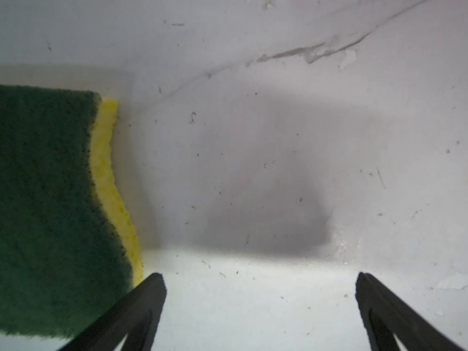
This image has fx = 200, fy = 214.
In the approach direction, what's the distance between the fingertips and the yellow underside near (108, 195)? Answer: It's 2.2 cm.
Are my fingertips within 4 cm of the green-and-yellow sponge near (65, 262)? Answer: no
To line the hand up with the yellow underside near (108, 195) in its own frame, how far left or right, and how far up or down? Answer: Move 7.8 cm to the left and 3.3 cm up.
